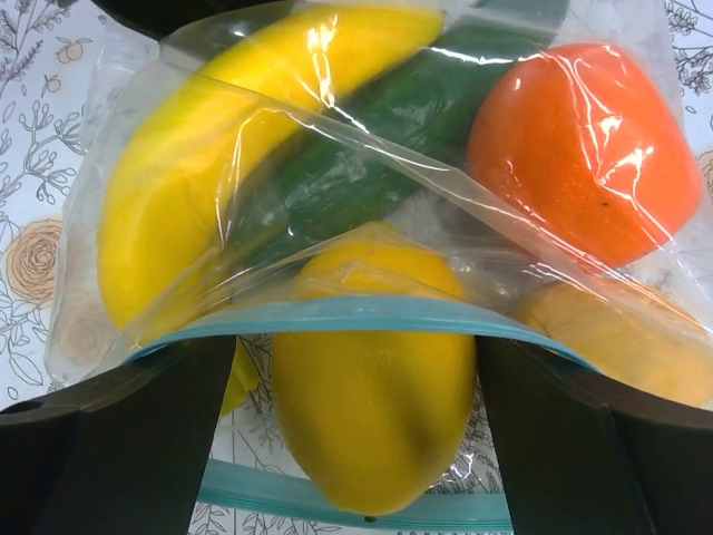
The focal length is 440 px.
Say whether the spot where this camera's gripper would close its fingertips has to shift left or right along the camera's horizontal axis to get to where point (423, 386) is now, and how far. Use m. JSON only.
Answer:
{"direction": "right", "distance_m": 0.020}

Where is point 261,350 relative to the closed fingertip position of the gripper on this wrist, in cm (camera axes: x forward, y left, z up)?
(3.3, 3.8, -1.3)

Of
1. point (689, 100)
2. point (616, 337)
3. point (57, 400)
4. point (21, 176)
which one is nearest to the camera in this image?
point (57, 400)

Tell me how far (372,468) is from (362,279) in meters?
0.05

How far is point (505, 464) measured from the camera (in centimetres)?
11.8

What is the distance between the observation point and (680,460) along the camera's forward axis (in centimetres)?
5.5

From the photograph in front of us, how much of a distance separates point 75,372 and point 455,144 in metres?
0.19

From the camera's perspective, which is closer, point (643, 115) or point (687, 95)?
point (643, 115)

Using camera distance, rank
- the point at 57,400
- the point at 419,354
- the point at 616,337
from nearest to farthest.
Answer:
1. the point at 57,400
2. the point at 419,354
3. the point at 616,337

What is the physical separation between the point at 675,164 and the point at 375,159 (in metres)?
0.10

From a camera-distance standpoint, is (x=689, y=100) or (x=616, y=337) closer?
(x=616, y=337)

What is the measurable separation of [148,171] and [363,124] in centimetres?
7.4

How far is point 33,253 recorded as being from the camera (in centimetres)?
20.1

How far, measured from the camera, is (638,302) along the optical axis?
158 millimetres

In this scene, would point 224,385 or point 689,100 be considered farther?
point 689,100

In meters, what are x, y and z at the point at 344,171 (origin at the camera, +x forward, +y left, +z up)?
(0.163, 0.004, 0.038)

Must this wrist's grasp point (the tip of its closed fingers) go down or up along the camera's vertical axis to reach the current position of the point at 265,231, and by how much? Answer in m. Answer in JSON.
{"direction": "up", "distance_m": 0.034}

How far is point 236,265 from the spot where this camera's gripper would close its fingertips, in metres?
0.05

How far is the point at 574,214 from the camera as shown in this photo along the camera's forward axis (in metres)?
0.14

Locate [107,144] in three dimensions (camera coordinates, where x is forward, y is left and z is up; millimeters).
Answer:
(208, 119, 61)

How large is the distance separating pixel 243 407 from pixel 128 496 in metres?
0.10

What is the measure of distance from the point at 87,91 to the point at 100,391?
0.19 meters

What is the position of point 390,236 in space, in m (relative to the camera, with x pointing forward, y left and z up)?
(0.167, -0.013, 0.014)

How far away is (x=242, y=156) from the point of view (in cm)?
14.2

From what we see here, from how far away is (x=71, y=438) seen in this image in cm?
6.6

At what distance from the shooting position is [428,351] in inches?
4.89

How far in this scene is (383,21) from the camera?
148 mm
